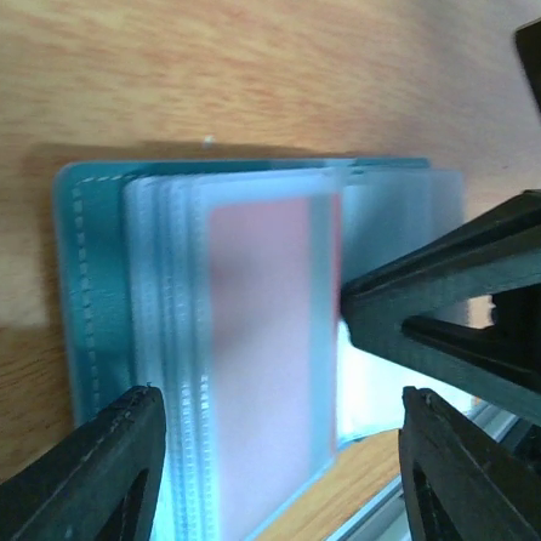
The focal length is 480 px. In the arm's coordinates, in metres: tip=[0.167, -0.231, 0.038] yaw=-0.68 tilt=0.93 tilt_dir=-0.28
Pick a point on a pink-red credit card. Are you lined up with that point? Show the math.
Pink-red credit card: at (265, 323)
Spot straight below the gripper: (214, 387)
Gap right in the image: about 0.016 m
Gap up in the image: about 0.012 m
Image right, in the arm's axes = (cos(yaw), sin(yaw)) = (cos(-0.68), sin(-0.68)) = (0.778, -0.629)
Image up, in the arm's axes = (-sin(yaw), cos(yaw)) = (0.629, 0.778)
Move = gap right * image right + gap up * image up = 0.016 * (0.778, -0.629) + 0.012 * (0.629, 0.778) = (0.020, -0.001) m
Goal = tip + move = (0.167, -0.231) + (0.020, -0.001) = (0.187, -0.232) m
Length of the move = sqrt(0.020^2 + (-0.001)^2) = 0.02002 m
Lined up (within 0.02 m)? 0.02002 >= 0.02, so no
